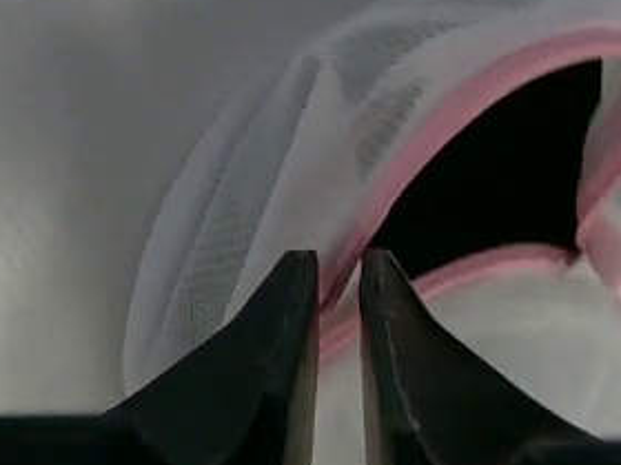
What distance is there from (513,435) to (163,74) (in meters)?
0.15

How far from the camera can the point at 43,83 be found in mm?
194

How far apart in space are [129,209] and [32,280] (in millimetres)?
28

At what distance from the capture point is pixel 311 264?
13.8 centimetres

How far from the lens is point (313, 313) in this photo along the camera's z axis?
0.429ft

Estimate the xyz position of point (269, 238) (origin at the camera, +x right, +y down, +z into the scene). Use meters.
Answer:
(-0.008, 0.001, 0.165)

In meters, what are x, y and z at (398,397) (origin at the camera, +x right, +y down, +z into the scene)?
(0.009, 0.016, 0.087)

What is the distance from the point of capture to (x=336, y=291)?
145mm

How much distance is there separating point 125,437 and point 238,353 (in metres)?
0.06

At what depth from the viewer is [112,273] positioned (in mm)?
217

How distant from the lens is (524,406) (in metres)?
0.08

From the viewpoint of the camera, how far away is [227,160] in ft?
0.67

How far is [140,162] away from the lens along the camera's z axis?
211mm

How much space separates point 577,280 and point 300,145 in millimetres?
81

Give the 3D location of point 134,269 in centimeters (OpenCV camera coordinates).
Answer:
(-4.4, 0.9, 21.9)

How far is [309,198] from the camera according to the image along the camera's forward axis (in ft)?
0.52
